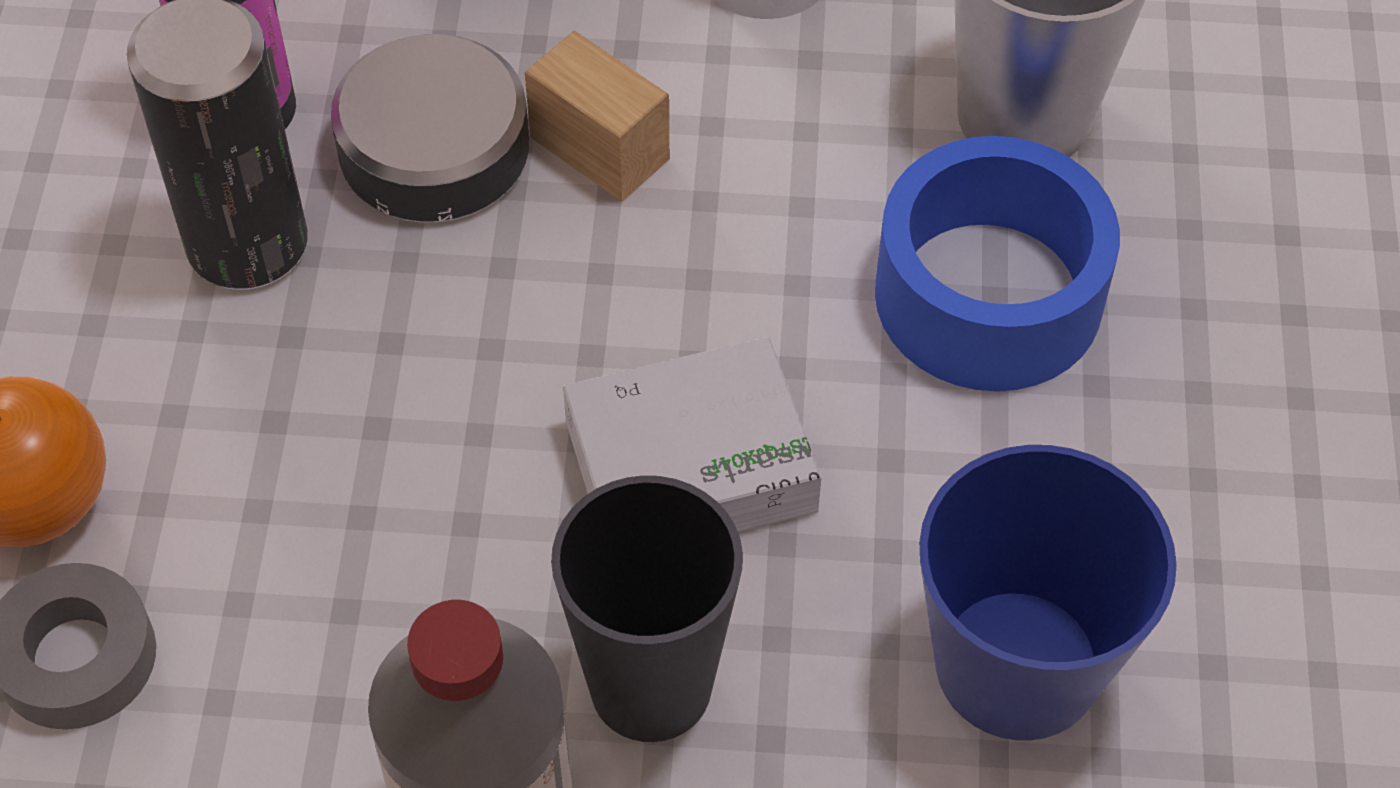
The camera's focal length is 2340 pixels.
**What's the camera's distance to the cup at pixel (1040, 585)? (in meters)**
about 0.919 m

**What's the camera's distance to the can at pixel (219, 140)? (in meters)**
about 0.919 m

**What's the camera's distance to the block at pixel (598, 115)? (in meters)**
about 1.001 m

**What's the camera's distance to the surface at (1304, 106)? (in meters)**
about 1.065 m

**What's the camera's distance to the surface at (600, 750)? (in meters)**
about 0.892 m

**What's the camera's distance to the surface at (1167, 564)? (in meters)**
about 0.836 m

